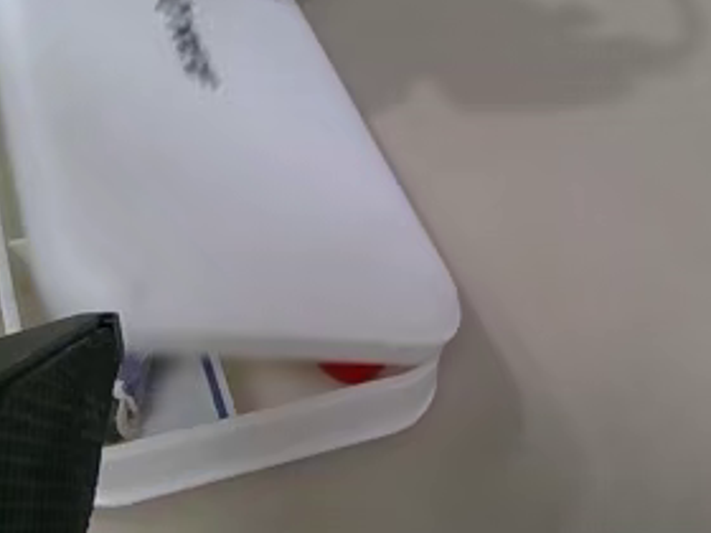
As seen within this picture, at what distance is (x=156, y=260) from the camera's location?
17.6 cm

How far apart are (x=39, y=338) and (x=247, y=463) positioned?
0.109 metres

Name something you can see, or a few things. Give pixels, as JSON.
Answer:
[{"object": "red marker", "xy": [346, 369]}]

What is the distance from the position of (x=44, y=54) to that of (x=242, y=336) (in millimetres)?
80

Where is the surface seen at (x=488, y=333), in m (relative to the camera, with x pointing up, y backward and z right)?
(-0.016, -0.231, 0.031)

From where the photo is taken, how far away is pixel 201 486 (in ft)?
0.645

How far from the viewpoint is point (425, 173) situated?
0.275m

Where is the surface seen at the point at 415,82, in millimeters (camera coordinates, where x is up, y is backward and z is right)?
(57, -308, 18)

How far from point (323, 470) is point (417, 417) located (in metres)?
0.023

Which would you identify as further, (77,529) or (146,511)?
(146,511)

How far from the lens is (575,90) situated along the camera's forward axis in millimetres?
308

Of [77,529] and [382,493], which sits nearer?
[77,529]

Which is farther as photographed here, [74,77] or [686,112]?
[686,112]

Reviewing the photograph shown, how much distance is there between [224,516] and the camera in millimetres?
192

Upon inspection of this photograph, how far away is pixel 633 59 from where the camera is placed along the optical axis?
0.323 metres

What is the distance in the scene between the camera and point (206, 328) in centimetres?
17.0

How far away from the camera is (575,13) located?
1.126ft
